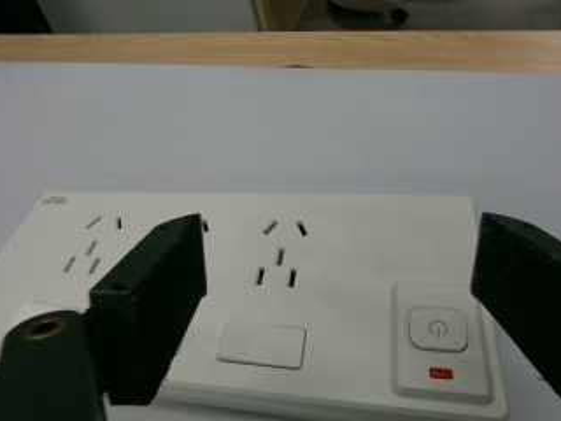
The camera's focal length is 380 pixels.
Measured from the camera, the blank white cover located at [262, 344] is 13.0 cm away.
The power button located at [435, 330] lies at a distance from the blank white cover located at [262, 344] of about 5.8 cm.
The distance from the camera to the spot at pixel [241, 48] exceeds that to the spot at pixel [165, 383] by 22.7 cm.
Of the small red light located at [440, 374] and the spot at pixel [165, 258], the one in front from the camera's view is the spot at pixel [165, 258].
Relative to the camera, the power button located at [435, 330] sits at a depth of 12.0 cm.
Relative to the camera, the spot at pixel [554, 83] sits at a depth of 21.9 cm.
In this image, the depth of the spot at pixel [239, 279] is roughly 14.9 cm.
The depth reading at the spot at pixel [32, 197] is 24.6 cm.
